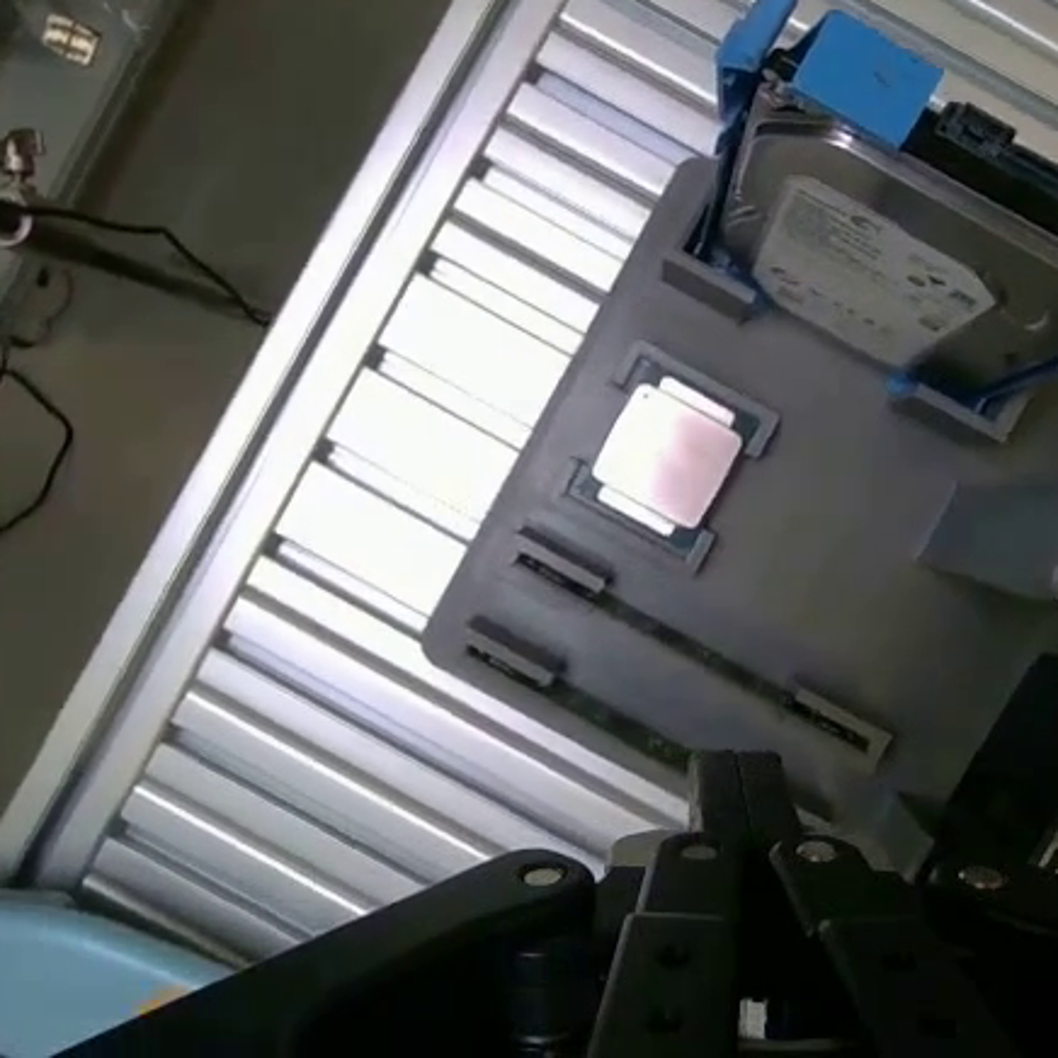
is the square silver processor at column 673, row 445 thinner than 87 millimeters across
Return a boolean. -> True
